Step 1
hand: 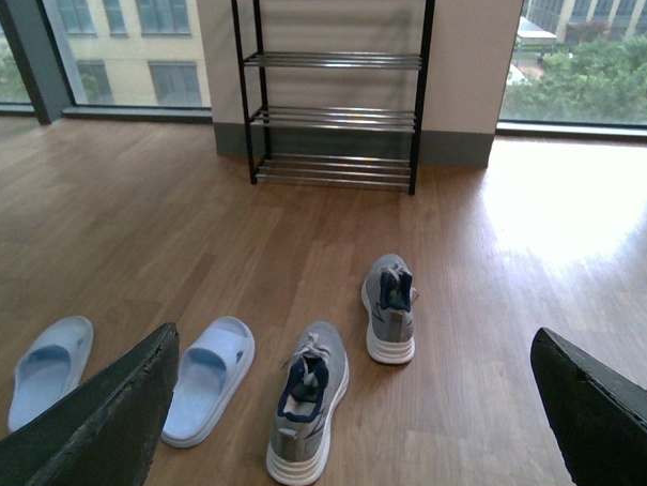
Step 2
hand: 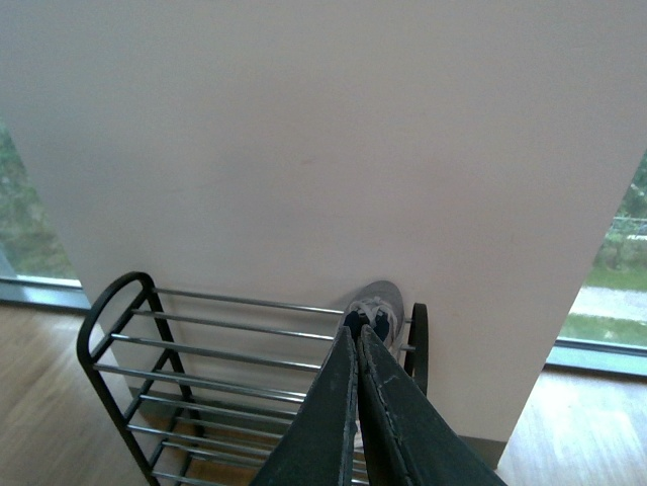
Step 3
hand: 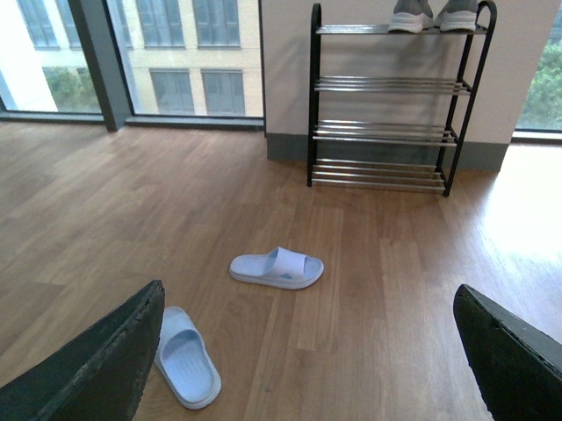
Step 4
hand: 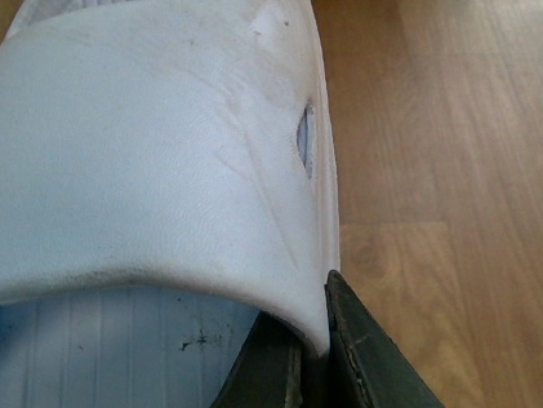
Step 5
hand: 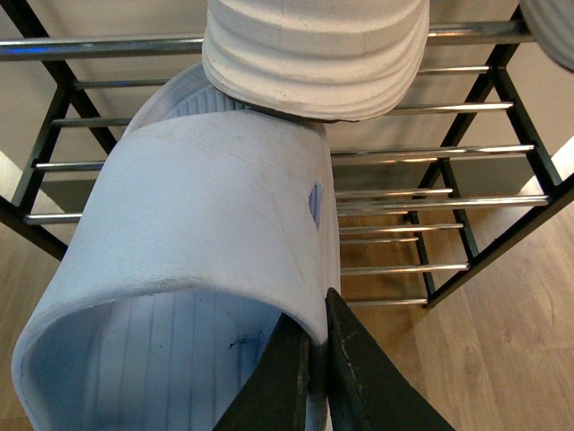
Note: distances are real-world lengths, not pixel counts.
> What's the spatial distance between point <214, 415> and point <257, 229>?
about 3 in
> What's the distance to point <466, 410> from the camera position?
about 20 in
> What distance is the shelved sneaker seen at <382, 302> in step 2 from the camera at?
about 22 in
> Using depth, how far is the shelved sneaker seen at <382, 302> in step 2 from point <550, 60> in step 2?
about 14 in
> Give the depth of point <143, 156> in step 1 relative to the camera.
about 63 in
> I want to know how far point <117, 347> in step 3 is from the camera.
about 3 in
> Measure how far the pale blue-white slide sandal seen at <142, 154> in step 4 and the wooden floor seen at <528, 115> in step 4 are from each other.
about 24 in
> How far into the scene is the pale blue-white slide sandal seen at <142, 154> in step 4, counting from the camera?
about 3 in
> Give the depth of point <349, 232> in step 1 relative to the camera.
about 44 in
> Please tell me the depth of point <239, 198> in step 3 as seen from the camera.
about 47 in
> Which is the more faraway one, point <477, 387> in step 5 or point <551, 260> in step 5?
point <551, 260> in step 5
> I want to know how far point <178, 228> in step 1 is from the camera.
about 45 in
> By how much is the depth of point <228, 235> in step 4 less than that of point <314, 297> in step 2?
25 in
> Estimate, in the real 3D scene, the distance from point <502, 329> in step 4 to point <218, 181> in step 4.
about 19 in
